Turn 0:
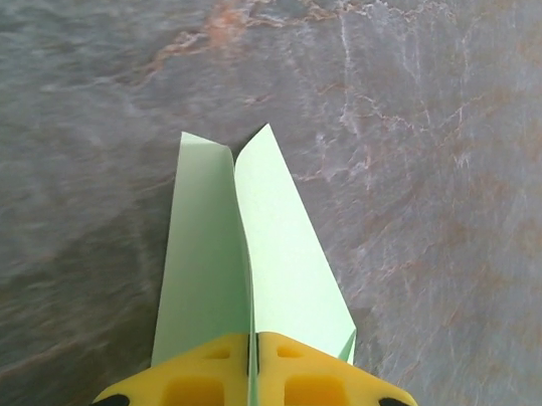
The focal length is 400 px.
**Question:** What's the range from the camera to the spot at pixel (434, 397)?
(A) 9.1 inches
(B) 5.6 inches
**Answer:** A

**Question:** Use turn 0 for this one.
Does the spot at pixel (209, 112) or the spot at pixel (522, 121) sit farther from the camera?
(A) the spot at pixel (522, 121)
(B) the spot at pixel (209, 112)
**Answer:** A

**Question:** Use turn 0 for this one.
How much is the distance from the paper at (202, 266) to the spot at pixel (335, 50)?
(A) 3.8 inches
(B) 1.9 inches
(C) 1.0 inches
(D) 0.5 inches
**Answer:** A

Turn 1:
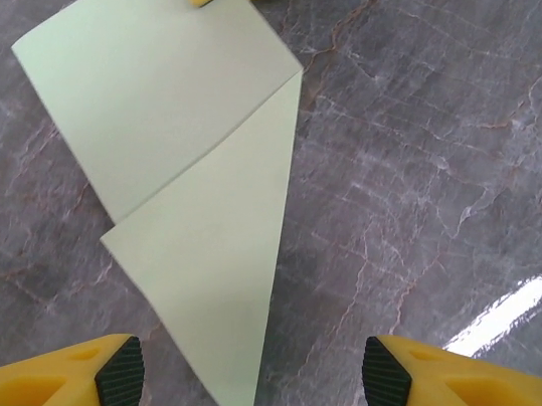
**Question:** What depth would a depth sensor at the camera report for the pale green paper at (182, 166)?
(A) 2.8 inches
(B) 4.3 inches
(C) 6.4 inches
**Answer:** C

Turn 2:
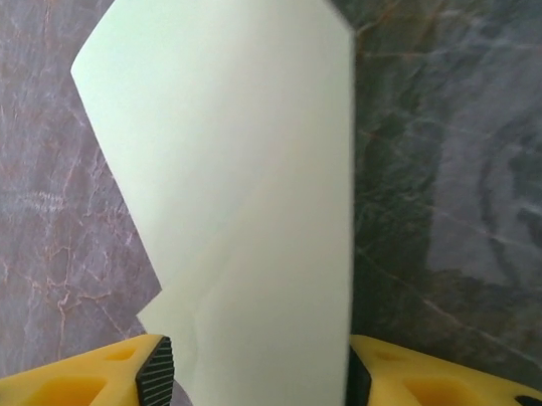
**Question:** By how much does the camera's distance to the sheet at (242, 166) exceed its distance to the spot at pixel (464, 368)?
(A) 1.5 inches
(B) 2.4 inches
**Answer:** A

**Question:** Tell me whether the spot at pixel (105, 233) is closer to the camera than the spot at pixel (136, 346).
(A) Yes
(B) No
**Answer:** B

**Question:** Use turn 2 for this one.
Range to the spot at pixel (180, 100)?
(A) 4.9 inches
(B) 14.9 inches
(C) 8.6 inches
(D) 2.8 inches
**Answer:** A

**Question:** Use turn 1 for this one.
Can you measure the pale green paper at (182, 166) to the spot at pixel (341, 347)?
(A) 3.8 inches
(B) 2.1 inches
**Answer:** A

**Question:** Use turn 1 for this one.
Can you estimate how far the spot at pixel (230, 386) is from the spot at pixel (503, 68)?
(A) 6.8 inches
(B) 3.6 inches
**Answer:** A

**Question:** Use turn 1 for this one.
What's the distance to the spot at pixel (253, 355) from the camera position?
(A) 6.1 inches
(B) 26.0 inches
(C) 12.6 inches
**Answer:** A

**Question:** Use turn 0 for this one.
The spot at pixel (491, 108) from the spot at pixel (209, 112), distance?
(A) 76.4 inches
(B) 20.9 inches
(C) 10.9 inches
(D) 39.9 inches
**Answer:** C

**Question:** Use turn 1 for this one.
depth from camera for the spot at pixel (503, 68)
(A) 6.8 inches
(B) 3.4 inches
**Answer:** A

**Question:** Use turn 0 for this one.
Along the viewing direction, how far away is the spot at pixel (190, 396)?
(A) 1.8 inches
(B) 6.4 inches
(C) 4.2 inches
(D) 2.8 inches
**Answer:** D

